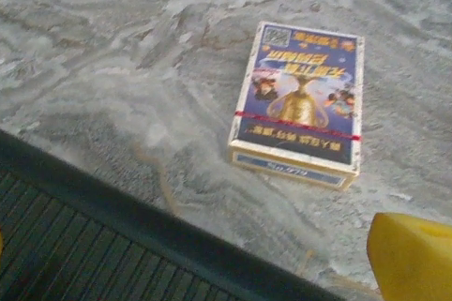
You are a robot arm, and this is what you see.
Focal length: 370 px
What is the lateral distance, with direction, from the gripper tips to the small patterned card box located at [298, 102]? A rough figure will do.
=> right: 0.06 m
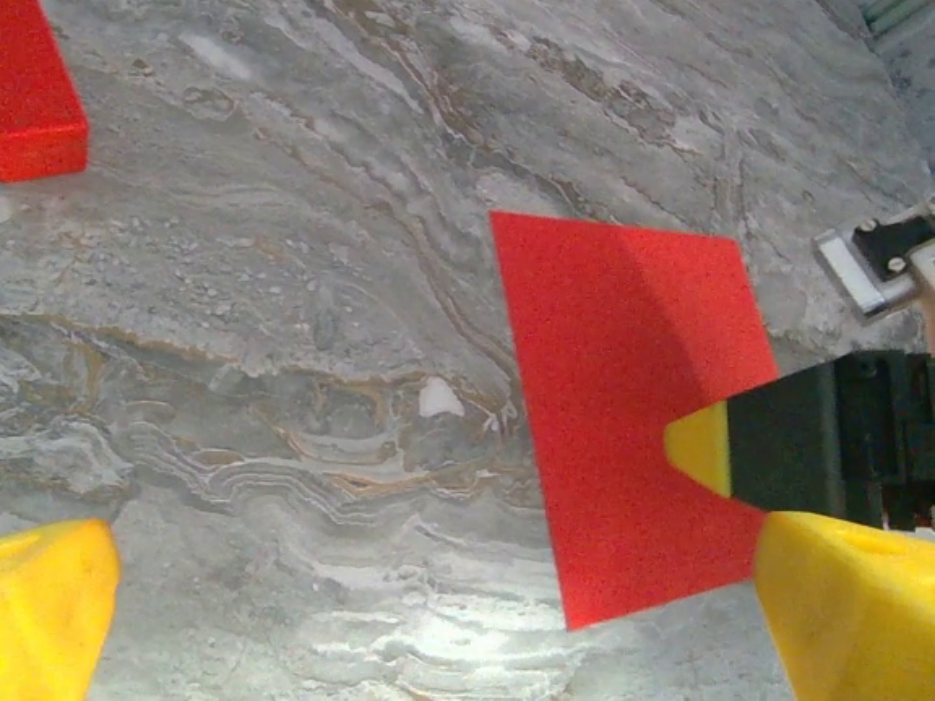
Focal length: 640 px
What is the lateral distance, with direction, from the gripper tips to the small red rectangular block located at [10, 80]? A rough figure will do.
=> left: 0.14 m
